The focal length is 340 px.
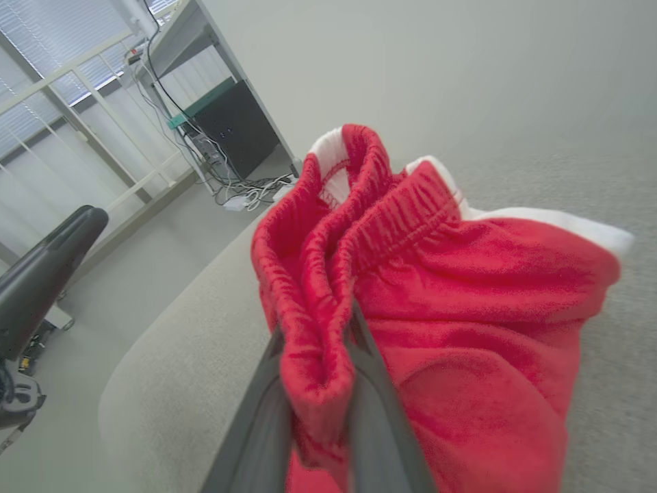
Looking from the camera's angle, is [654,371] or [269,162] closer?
[654,371]

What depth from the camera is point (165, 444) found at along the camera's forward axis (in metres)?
0.27

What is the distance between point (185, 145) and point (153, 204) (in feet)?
4.11

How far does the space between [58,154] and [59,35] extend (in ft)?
2.74

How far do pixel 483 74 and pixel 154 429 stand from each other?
0.73 metres

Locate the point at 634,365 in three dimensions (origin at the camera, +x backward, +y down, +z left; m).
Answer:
(-0.151, 0.054, -0.139)

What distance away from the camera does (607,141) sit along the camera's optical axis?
0.973 feet

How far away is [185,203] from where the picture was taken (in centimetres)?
295.7

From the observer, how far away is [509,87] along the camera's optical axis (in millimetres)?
625

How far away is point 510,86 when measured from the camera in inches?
24.49

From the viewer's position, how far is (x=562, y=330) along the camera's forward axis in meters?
0.13

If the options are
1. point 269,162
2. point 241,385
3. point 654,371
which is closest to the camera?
point 654,371

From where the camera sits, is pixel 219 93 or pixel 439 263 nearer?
pixel 439 263

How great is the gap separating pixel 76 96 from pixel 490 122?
3.04 metres

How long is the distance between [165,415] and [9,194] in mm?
3088

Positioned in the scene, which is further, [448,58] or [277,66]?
[277,66]

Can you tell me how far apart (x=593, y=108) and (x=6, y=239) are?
331.3 cm

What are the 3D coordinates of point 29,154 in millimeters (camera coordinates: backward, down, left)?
(-2419, -688, 2218)

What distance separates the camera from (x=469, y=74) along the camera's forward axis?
0.65 m

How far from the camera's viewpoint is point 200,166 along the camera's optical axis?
208.3 centimetres

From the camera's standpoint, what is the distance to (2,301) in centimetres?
13.9

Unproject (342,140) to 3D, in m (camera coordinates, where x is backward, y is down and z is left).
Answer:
(-0.133, -0.040, -0.005)

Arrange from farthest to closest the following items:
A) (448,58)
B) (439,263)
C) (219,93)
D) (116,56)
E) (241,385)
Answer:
(116,56) > (219,93) > (448,58) > (241,385) > (439,263)
